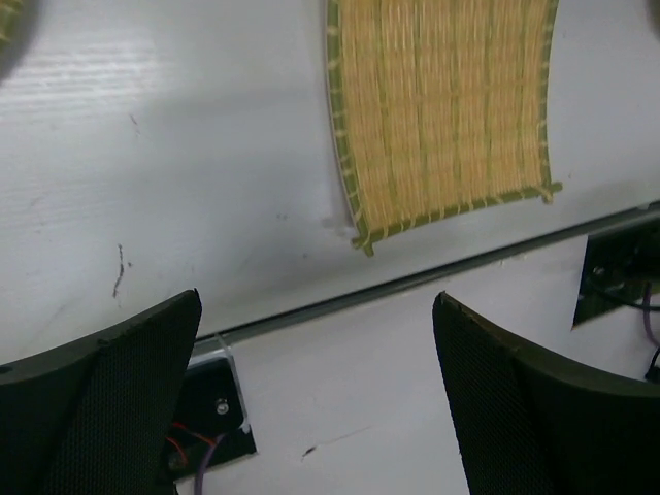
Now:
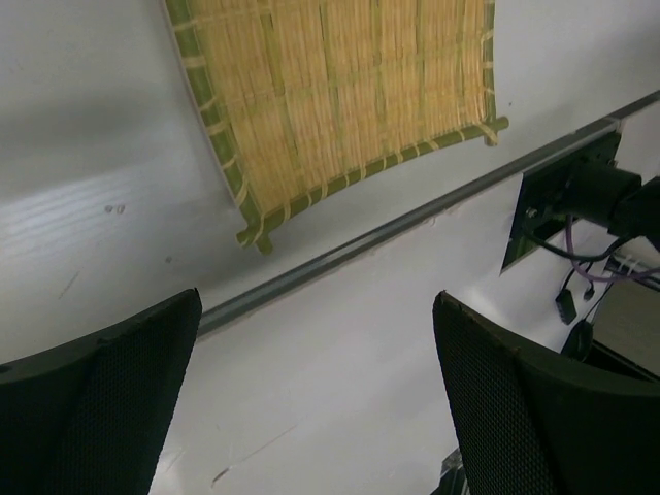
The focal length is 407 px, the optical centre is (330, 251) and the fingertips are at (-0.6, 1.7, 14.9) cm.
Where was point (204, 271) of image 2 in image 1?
[326, 267]
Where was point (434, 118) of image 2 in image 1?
[499, 179]
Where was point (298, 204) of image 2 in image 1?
[394, 228]
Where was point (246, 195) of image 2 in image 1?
[361, 216]
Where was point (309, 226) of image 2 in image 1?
[402, 247]
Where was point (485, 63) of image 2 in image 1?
[540, 142]
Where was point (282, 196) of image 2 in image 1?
[383, 221]
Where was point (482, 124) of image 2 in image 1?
[539, 186]
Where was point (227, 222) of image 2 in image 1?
[346, 236]
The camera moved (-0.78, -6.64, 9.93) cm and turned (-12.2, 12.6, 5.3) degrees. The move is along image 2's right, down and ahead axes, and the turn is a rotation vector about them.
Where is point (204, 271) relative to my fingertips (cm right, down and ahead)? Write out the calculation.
Match in image 1: (326, 267)
Lens distortion: small
With the camera's turn undone = (326, 267) rotated by (12.2, -12.6, -5.3) degrees = (231, 183)
Parallax in y = 183 - 271 = -88 px
Pixels from centre = 183 - 251 = -68 px
Depth = (focal length × move down - pixels from centre × move ahead) / parallax = (407 × (-6.64) - (-68) × 9.93) / (-88) = (-2702.48 - (-675.24)) / (-88) = -2027.24 / (-88) = 23.0 cm
Right of the camera = (x - centre x) × depth / focal length = (204 - 330) × 23.0 / 407 = -7.1 cm
Down from the camera = (y - centre y) × depth / focal length = (271 - 251) × 23.0 / 407 = 1.1 cm
From the fingertips = (right, down, depth) - fingertips = (-7.1, 1.1, 23.0) - (-0.6, 1.7, 14.9) = (-6.5, -0.6, 8.1) cm
Would closing now pinch that exact spot? no
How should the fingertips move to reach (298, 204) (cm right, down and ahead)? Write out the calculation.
Match in image 1: (394, 228)
Lens distortion: small
With the camera's turn undone = (394, 228) rotated by (12.2, -12.6, -5.3) degrees = (298, 137)
Parallax in y = 137 - 204 = -67 px
Pixels from centre = 137 - 251 = -114 px
Depth = (focal length × move down - pixels from centre × move ahead) / parallax = (407 × (-6.64) - (-114) × 9.93) / (-67) = (-2702.48 - (-1132.02)) / (-67) = -1570.46 / (-67) = 23.4 cm
Right of the camera = (x - centre x) × depth / focal length = (298 - 330) × 23.4 / 407 = -1.8 cm
Down from the camera = (y - centre y) × depth / focal length = (204 - 251) × 23.4 / 407 = -2.7 cm
From the fingertips = (right, down, depth) - fingertips = (-1.8, -2.7, 23.4) - (-0.6, 1.7, 14.9) = (-1.2, -4.4, 8.5) cm
Would closing now pinch that exact spot? no
